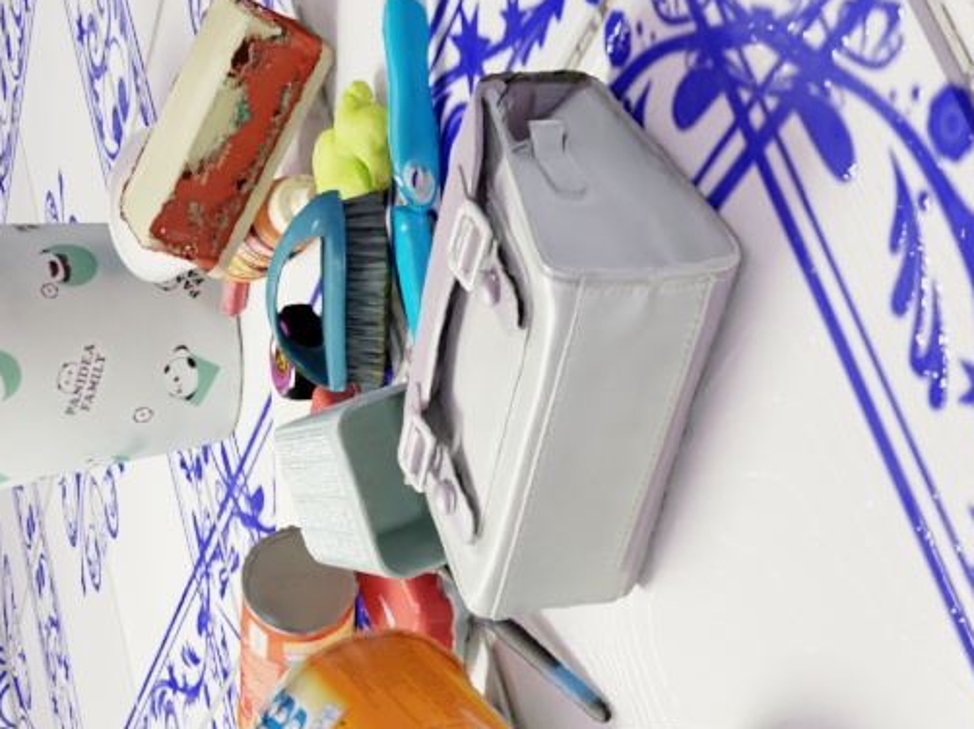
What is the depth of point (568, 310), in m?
0.720
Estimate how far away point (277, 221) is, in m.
1.135
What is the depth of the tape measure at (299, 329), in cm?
115.7
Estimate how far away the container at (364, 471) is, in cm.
92.5
